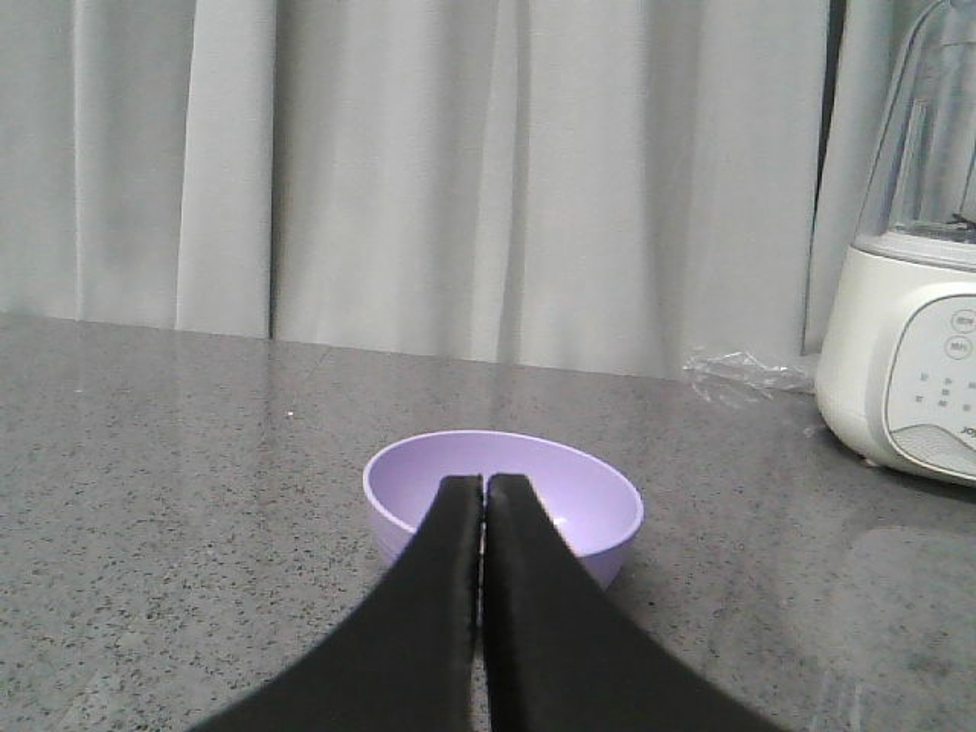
The arm's lateral step to align the jaws with the bowl is 5.0 cm to the right.
The bowl lies ahead of the gripper tips, along the gripper axis, by 24.8 cm.
